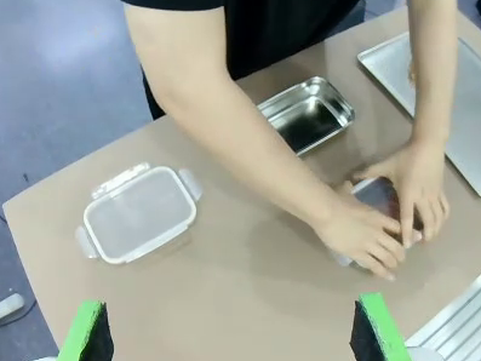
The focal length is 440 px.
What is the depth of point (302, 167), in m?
0.613
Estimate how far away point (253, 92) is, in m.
0.886
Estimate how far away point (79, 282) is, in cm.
71.7
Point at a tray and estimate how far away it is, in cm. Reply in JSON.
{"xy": [309, 113], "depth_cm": 86.5}
